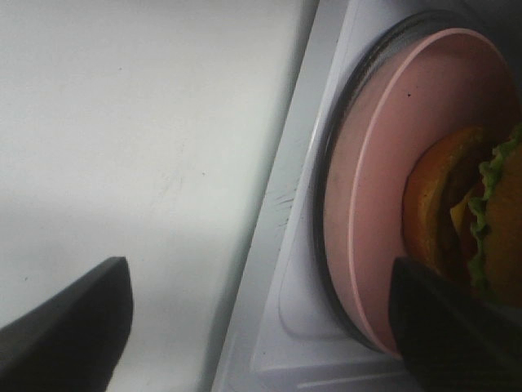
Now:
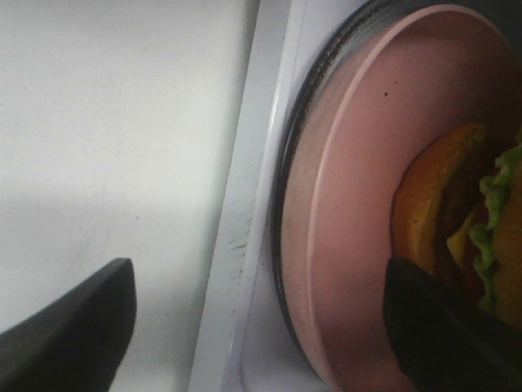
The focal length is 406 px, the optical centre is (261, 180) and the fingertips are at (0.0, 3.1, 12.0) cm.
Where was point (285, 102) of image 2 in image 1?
[333, 91]
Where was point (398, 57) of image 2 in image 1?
[420, 68]
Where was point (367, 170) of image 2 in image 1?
[389, 154]
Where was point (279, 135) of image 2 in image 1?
[326, 116]
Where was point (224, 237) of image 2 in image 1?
[272, 195]
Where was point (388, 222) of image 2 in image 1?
[401, 199]
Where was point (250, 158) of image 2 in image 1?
[301, 133]
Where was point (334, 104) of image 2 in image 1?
[375, 98]
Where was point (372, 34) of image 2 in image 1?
[402, 47]
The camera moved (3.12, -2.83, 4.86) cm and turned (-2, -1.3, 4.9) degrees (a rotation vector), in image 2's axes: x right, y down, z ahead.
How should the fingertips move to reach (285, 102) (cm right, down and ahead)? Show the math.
In image 1: (333, 91)
Lens distortion: small
Without the rotation = (333, 91) rotated by (2, 1.3, -4.9) degrees = (335, 69)
Parallax in x = 335 - 285 = 50 px
Pixels from centre = 335 - 261 = 74 px
Depth = (focal length * move right - pixels from centre * move ahead) / parallax = (406 * 3.12 - 74 * 4.86) / 50 = (1266.72 - 359.64) / 50 = 907.08 / 50 = 18.1 cm
Right of the camera = (x - centre x) * depth / focal length = (285 - 261) * 18.1 / 406 = 1.1 cm
Down from the camera = (y - centre y) * depth / focal length = (102 - 180) * 18.1 / 406 = -3.5 cm
Offset = (right, down, depth) - fingertips = (1.1, -3.5, 18.1) - (0.0, 3.1, 12.0) = (1.1, -6.6, 6.1) cm
Between the fingers? no
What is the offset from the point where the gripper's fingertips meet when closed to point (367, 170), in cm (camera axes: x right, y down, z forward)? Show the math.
In image 1: (389, 154)
Lens distortion: small
Without the rotation = (389, 154) rotated by (2, 1.3, -4.9) degrees = (396, 128)
Parallax in y = 128 - 170 = -42 px
Pixels from centre = 128 - 180 = -52 px
Depth = (focal length * move down - pixels from centre * move ahead) / parallax = (406 * (-2.83) - (-52) * 4.86) / (-42) = (-1148.98 - (-252.72)) / (-42) = -896.26 / (-42) = 21.3 cm
Right of the camera = (x - centre x) * depth / focal length = (367 - 261) * 21.3 / 406 = 5.6 cm
Down from the camera = (y - centre y) * depth / focal length = (170 - 180) * 21.3 / 406 = -0.5 cm
Offset = (right, down, depth) - fingertips = (5.6, -0.5, 21.3) - (0.0, 3.1, 12.0) = (5.6, -3.6, 9.3) cm
Between the fingers? no
